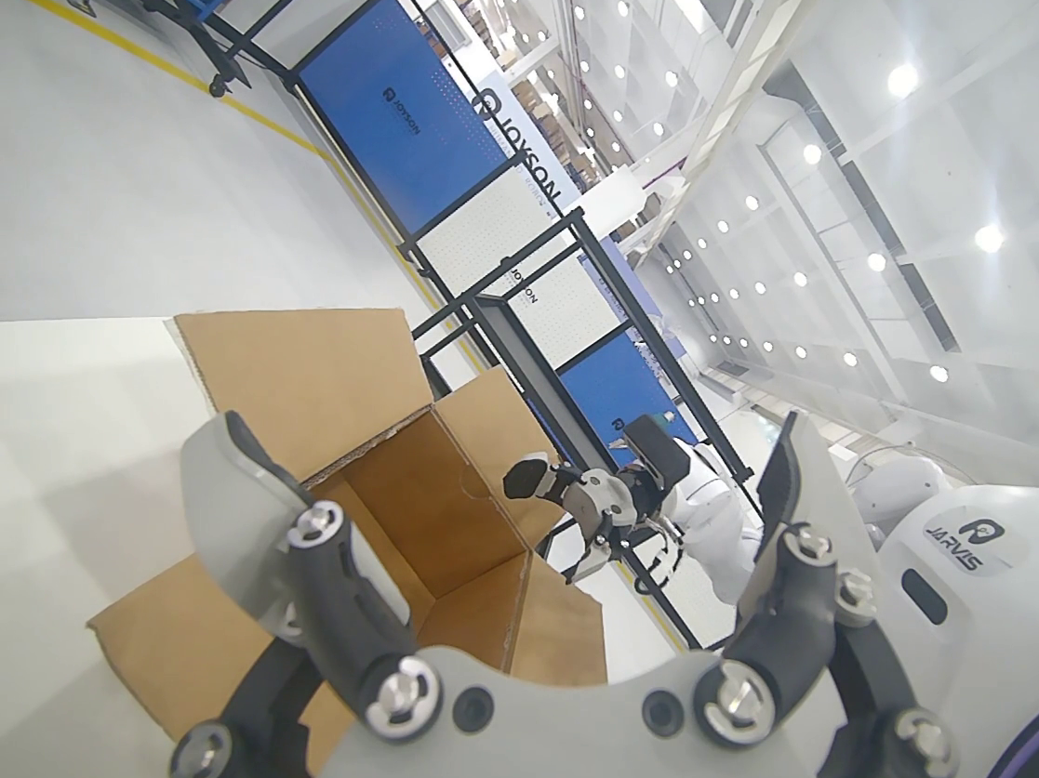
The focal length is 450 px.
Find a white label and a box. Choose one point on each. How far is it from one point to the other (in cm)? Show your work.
White label: pixel (969, 537), depth ≈ 38.7 cm
Box: pixel (332, 390), depth ≈ 34.6 cm
Gap across the image ≈ 56.8 cm
Depth gap = 38.7 - 34.6 = 4.1 cm
Total distance = sqrt(gap across the image^2 + depth gap^2) = sqrt(56.8^2 + 4.1^2) = 56.9 cm
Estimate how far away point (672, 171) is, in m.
6.003
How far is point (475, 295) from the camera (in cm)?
111.9
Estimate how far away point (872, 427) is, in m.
6.406
